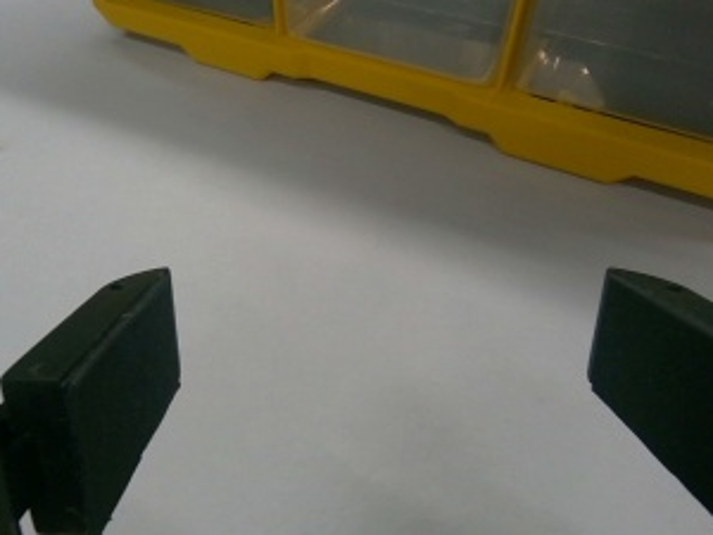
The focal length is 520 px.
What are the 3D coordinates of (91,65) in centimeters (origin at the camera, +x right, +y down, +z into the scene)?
(-16.1, -12.3, 30.7)

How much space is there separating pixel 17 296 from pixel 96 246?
0.113 ft

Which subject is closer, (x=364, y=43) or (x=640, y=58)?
(x=640, y=58)

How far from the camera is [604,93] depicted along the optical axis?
0.744ft

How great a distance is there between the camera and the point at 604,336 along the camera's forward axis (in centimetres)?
9.4

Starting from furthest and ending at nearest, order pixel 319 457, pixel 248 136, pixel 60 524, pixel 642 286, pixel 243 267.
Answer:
pixel 248 136 > pixel 243 267 > pixel 319 457 > pixel 642 286 > pixel 60 524

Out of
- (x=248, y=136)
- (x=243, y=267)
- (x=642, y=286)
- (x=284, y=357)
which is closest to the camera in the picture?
(x=642, y=286)

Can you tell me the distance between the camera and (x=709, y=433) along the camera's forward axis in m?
0.07

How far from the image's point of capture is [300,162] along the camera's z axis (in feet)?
0.81

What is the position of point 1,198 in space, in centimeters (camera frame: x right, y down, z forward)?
(-16.3, -3.2, 22.8)

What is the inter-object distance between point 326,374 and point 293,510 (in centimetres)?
4.4

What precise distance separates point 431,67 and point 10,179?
0.21m

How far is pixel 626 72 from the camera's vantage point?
0.715ft

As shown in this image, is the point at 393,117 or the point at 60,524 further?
the point at 393,117

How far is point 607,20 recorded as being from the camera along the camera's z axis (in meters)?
0.21

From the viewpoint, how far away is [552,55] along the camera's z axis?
0.23 meters

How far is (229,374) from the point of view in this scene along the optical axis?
0.565 feet

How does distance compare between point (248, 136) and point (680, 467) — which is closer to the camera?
point (680, 467)

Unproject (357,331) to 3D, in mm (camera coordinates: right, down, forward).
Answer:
(0, 23, 185)

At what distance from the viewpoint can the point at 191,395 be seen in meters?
0.17

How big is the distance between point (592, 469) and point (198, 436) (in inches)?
4.68

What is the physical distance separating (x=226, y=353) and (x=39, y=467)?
0.378 feet

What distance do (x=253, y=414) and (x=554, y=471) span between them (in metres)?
0.09
